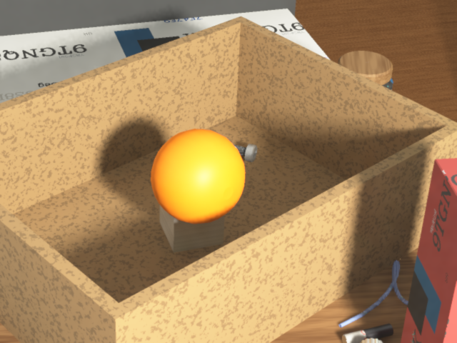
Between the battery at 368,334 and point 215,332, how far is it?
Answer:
144 millimeters
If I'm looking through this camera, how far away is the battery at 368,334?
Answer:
828 millimeters
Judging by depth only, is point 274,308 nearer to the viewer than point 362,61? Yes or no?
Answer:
yes
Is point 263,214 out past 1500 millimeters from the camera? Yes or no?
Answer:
no
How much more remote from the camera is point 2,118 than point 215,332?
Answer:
135 millimeters
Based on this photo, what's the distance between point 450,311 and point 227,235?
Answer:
295 millimeters
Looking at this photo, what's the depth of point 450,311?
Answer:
697 millimeters
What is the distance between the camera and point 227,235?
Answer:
943 millimeters
